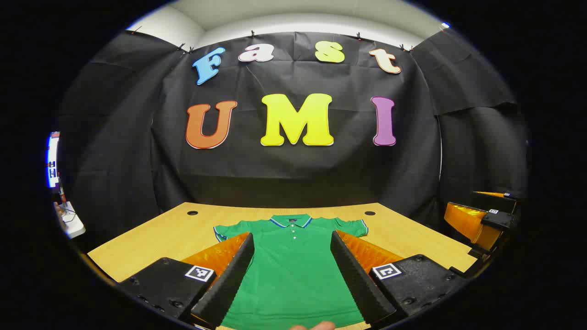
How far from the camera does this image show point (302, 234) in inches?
17.96

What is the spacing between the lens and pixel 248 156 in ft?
2.271

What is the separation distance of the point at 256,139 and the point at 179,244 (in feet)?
2.028

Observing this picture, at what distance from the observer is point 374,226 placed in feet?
1.514

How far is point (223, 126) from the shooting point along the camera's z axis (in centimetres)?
67.6

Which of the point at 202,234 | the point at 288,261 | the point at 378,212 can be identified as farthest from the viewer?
the point at 378,212

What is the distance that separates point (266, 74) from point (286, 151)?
51.7cm

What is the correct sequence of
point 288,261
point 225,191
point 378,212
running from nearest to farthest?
point 288,261 < point 378,212 < point 225,191

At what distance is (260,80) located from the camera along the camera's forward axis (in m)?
0.663

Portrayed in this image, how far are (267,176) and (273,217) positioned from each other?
0.225 metres

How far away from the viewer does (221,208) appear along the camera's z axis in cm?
69.2

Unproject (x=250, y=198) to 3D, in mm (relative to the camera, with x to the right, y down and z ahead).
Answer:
(-214, 180, 721)

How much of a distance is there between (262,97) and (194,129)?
0.427 m

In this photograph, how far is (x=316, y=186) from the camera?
719 millimetres

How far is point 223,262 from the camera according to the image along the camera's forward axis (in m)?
0.082

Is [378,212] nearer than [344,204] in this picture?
Yes

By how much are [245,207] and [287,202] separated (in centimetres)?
22.6

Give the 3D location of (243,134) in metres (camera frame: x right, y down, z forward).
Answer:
(-0.244, -0.187, 0.688)

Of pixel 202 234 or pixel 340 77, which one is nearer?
pixel 202 234

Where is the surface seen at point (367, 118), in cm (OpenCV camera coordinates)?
(39.9, -29.8, 66.5)

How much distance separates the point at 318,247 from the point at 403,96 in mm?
1043

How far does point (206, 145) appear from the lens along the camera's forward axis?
673 millimetres
